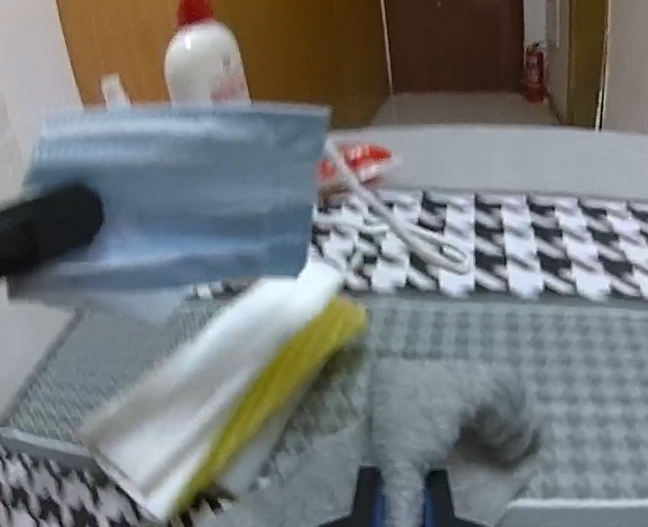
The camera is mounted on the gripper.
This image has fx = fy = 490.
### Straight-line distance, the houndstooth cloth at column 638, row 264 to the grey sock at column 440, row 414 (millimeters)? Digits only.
187

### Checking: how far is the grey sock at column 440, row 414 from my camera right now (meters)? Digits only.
0.123

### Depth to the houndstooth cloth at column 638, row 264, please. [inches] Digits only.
9.2

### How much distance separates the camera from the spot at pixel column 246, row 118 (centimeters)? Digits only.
12.1

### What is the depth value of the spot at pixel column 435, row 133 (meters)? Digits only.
0.457

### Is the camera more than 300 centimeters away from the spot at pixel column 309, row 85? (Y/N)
N

